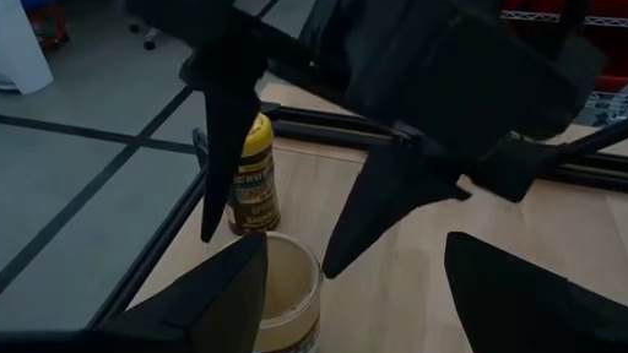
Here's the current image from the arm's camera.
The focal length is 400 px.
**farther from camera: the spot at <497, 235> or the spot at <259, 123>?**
spot at <497, 235>

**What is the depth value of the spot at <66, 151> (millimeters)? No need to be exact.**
1975

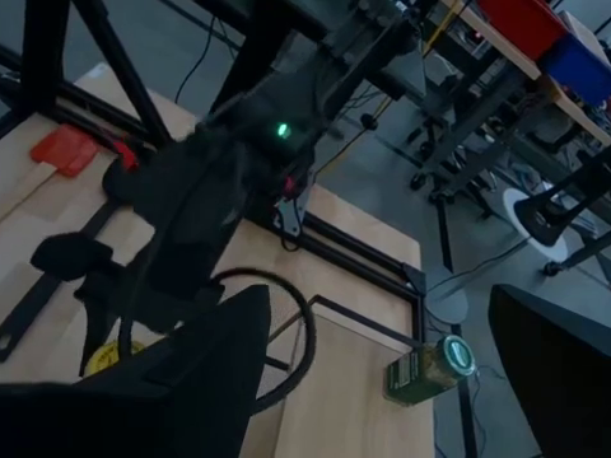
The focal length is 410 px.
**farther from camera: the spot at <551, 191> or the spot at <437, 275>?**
spot at <437, 275>

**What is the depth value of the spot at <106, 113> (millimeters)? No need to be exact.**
698

